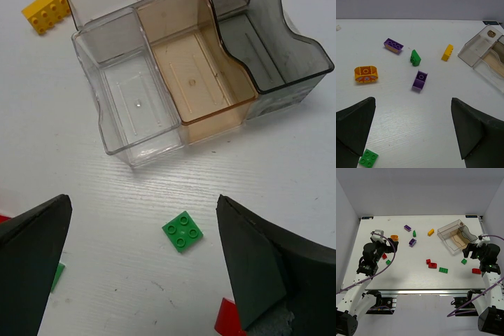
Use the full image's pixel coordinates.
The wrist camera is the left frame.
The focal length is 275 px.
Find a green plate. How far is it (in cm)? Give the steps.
Location: (182, 231)
Opposite edges: (173, 219), (192, 245)
Size in the image = √((192 - 173)² + (245 - 219)²) = 32 px
Physical size ≈ 3.3 cm
Distance = focal length · physical size / size in the image = 275 · 3.3 / 32 = 28.4 cm
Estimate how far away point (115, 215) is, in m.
0.320
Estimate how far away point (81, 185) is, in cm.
33.6
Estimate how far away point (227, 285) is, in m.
0.283
